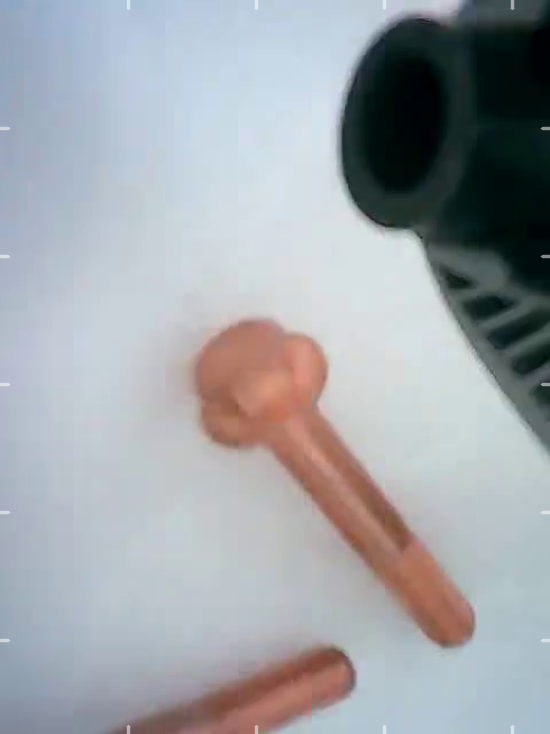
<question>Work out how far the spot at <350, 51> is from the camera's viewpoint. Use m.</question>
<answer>around 0.170 metres</answer>
